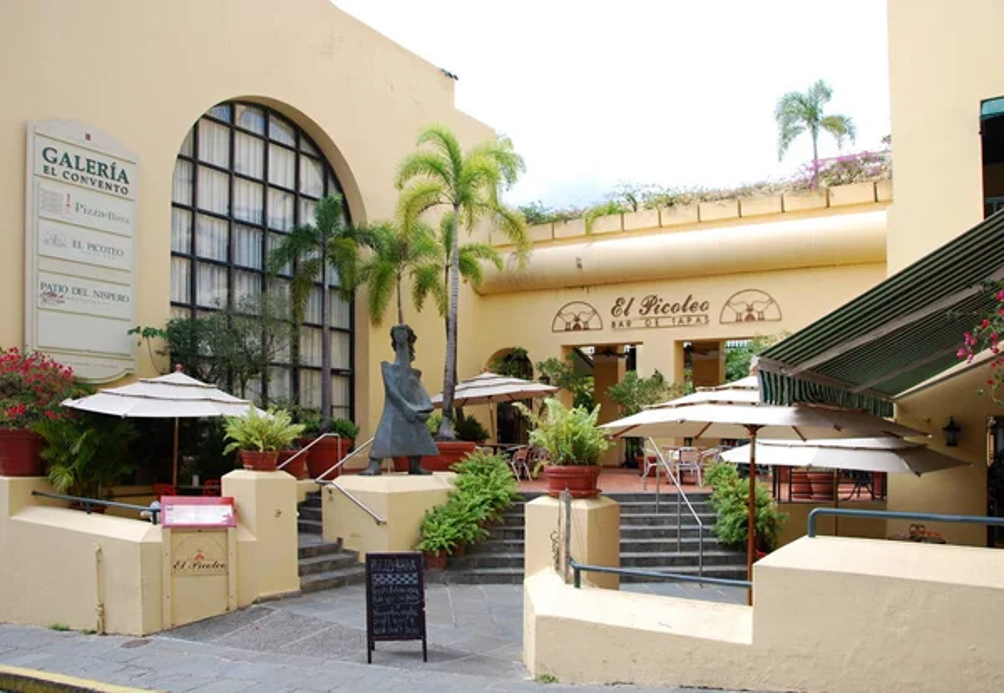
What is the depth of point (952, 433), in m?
11.223
